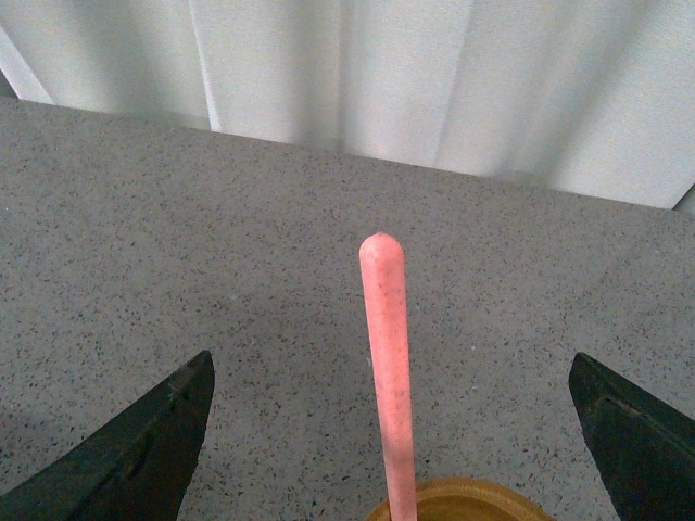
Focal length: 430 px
Distance from camera to pixel column 171, row 417: does it exceed 2.4 inches?
Yes.

How far away does pixel column 599, row 304 sit from the point where this was shot? Reply in plain English.
Looking through the camera, pixel column 599, row 304 is about 12.7 inches away.

From where this photo was taken, how far away is pixel column 402, row 66? Reply in plain English.
In this image, the depth of pixel column 402, row 66 is roughly 12.9 inches.

